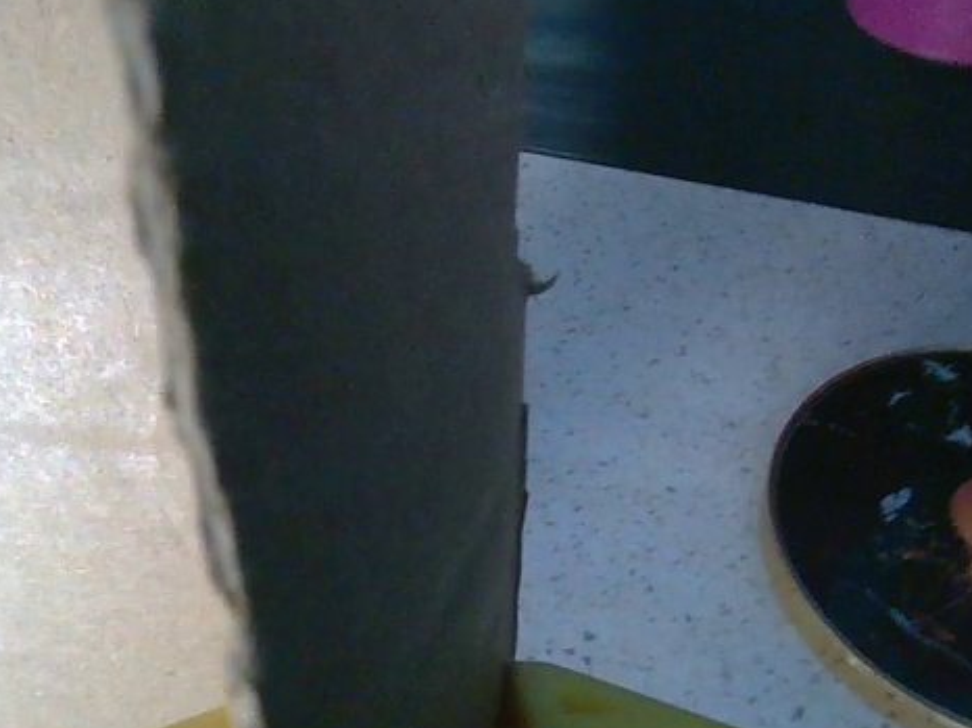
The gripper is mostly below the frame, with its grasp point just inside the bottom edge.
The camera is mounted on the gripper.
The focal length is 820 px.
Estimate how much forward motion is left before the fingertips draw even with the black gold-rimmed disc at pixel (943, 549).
approx. 6.1 inches
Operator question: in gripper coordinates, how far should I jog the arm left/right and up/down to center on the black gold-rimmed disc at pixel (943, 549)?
right by 6.8 inches; down by 3.7 inches
